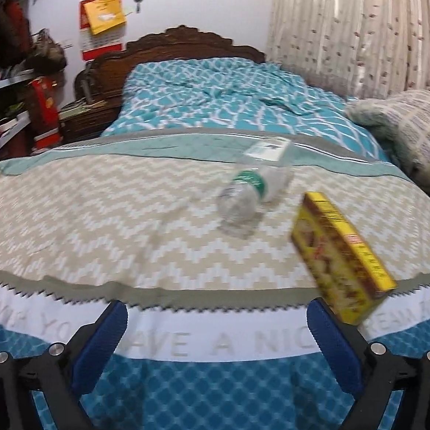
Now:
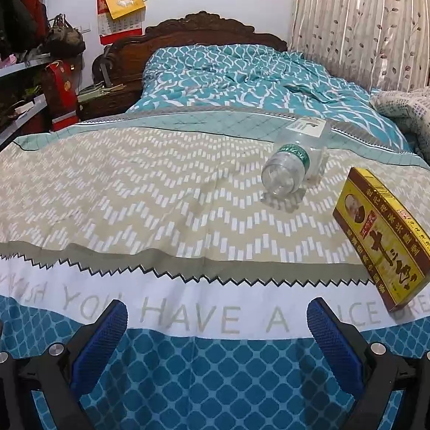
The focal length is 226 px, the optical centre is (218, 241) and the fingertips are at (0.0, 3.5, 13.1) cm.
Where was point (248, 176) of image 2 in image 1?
[209, 203]
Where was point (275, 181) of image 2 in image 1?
[230, 210]
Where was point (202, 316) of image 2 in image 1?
[156, 341]
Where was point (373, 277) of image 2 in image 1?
[325, 299]
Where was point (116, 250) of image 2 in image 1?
[85, 281]
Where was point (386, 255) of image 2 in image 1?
[335, 279]
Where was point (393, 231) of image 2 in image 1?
[340, 257]
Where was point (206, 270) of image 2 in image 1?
[160, 300]
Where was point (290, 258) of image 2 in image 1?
[240, 285]
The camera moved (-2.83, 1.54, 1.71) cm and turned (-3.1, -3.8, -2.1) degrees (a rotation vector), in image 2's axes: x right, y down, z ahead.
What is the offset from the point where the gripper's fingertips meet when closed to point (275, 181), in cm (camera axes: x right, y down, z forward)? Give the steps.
Match in image 1: (230, 210)
Lens distortion: too large to triangulate
Estimated depth ≈ 21.2 cm
Right of the camera ≈ 5.6 cm
Down from the camera ≈ -5.8 cm
From the fingertips = (right, down, depth) − fingertips = (5.6, -5.8, 21.2) − (0.0, 3.5, 13.1) = (5.6, -9.3, 8.1) cm
Is that point where the fingertips would close? no
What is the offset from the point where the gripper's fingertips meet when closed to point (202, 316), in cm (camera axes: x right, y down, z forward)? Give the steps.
Match in image 1: (156, 341)
Lens distortion: too large to triangulate
Estimated depth ≈ 14.1 cm
Right of the camera ≈ -1.0 cm
Down from the camera ≈ 4.9 cm
From the fingertips = (right, down, depth) − fingertips = (-1.0, 4.9, 14.1) − (0.0, 3.5, 13.1) = (-1.0, 1.4, 1.0) cm
Is that point where the fingertips would close? maybe
